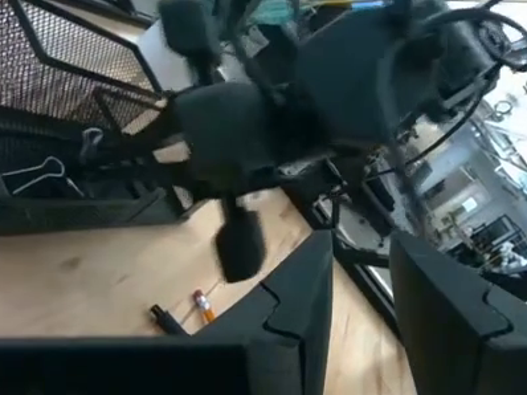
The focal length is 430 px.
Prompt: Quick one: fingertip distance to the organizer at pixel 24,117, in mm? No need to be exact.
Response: 299 mm

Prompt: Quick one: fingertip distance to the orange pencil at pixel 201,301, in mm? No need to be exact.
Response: 303 mm

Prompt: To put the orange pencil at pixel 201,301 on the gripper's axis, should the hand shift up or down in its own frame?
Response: down

